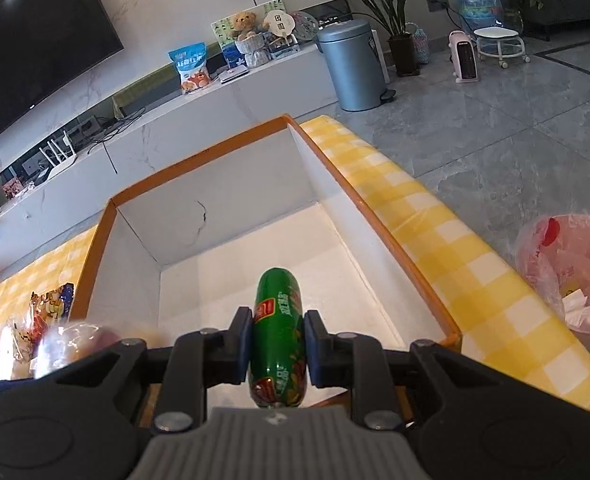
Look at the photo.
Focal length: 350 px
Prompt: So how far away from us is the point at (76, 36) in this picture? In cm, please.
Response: The camera is 128.0 cm from the point at (76, 36).

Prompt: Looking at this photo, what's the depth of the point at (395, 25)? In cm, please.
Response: Depth: 156.5 cm.

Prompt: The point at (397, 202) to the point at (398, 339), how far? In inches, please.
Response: roughly 6.4 in

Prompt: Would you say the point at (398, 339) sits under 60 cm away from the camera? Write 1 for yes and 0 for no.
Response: 1

